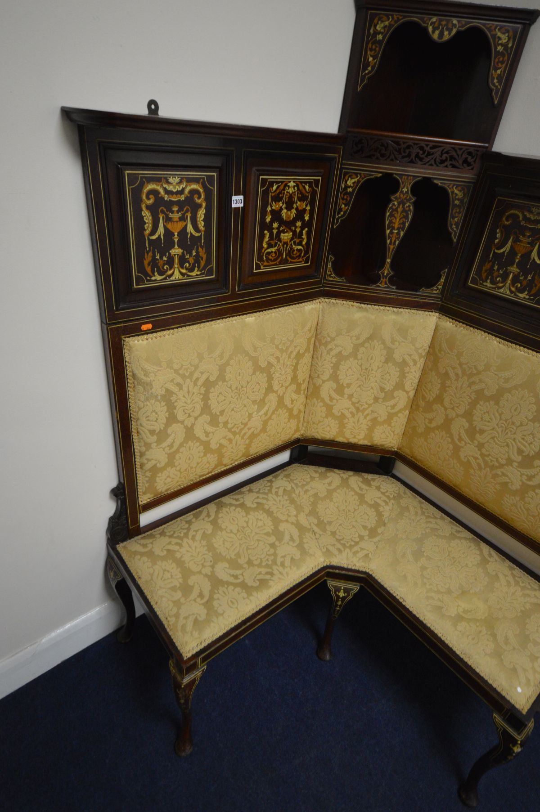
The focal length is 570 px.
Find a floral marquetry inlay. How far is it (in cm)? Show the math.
Pixel: (439, 34)
Endpoints: (366, 36), (512, 47)
Size in the image = √((512 − 366)² + (47 − 36)²) = 146 px
Actual size ≈ 36.1 cm
Depth = focal length × actual size ÷ size in the image = 570 × 36.1 ÷ 146 = 140.9 cm
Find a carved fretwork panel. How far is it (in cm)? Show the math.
Pixel: (415, 152)
Endpoints: (350, 145), (478, 158)
Size in the image = √((478 − 350)² + (158 − 145)²) = 129 px
Actual size ≈ 33.4 cm
Depth = focal length × actual size ÷ size in the image = 570 × 33.4 ÷ 129 = 147.6 cm
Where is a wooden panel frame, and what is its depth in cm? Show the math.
Pixel: (312, 226)
Endpoints: (270, 285), (299, 154)
Size in the image = √((299 − 270)² + (285 − 154)²) = 134 px
Actual size ≈ 35.2 cm
Depth = focal length × actual size ÷ size in the image = 570 × 35.2 ÷ 134 = 149.7 cm
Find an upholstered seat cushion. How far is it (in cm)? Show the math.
Pixel: (257, 548)
Endpoints: (147, 594), (395, 485)
Size in the image = √((395 − 147)² + (594 − 485)²) = 271 px
Actual size ≈ 76.3 cm
Depth = focal length × actual size ÷ size in the image = 570 × 76.3 ÷ 271 = 160.5 cm
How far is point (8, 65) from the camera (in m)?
1.03
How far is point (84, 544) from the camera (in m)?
1.58
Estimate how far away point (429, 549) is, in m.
1.66
